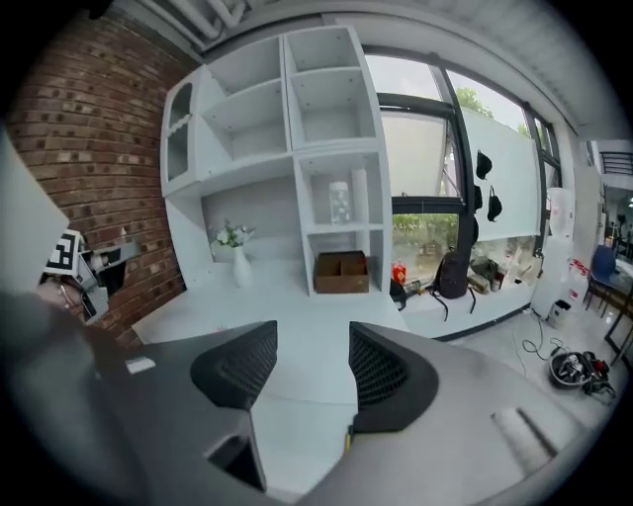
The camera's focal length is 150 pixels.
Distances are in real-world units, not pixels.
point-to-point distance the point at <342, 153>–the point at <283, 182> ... 43 centimeters
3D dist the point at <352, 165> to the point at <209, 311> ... 81 centimeters
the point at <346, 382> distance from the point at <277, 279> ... 59 centimeters
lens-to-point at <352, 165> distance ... 54 centimeters
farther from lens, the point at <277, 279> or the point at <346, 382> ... the point at <277, 279>
